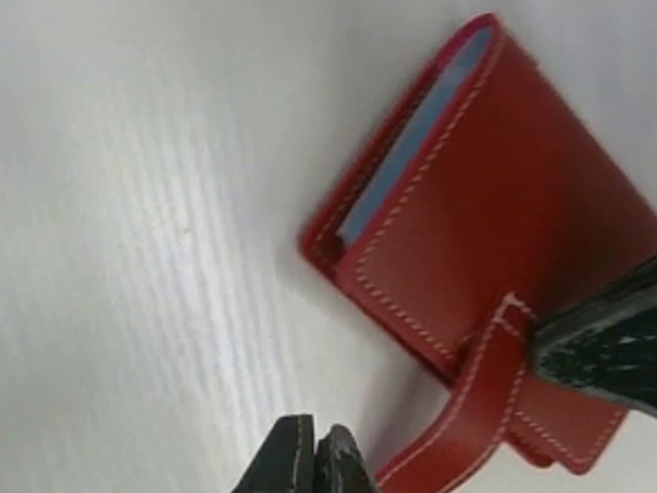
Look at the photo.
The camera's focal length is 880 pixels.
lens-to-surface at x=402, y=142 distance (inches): 8.2
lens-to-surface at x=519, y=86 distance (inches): 8.4
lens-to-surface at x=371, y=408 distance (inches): 8.6
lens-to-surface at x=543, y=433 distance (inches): 8.9
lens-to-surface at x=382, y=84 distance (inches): 8.6
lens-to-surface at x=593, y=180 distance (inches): 9.0
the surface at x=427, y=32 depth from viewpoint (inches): 8.9
